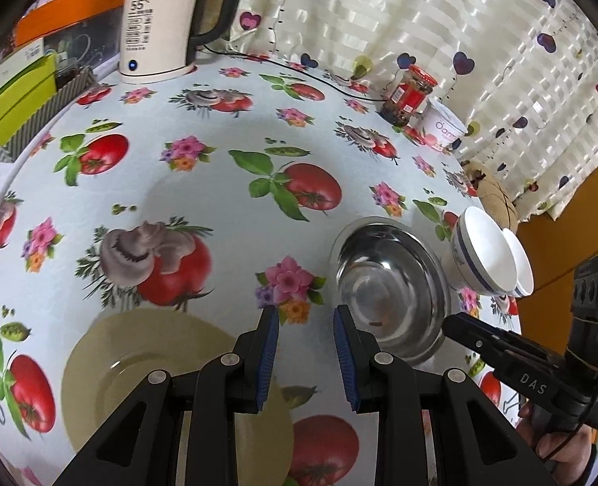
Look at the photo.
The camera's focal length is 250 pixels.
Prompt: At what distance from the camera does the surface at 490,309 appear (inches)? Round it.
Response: 11 inches

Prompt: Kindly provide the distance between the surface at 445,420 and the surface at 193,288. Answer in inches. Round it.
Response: 7 inches

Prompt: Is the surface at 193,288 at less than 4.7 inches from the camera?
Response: no

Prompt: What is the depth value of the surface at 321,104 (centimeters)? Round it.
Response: 37 centimeters

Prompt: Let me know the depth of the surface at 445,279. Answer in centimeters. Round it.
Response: 20 centimeters

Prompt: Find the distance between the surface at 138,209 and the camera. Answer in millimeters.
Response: 181 millimeters

